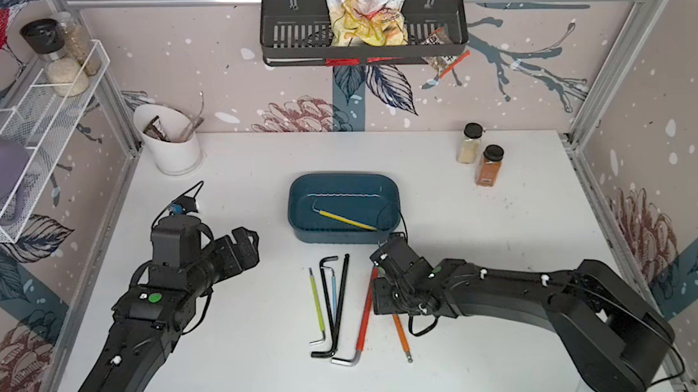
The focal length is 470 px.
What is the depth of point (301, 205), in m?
1.094
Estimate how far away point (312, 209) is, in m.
1.087
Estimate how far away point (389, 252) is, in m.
0.738
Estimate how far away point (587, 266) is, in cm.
53.0
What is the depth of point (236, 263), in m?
0.728
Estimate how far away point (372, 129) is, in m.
1.269
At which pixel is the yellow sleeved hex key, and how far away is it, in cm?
(312, 202), 109.2 cm
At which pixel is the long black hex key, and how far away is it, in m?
(346, 258), 1.002 m
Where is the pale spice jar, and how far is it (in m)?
(469, 152), 1.159 m
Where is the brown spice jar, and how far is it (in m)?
(487, 175), 1.101 m
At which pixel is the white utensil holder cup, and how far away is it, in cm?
(175, 149), 112.2 cm
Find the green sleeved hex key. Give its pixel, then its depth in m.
(316, 300), 0.946 m
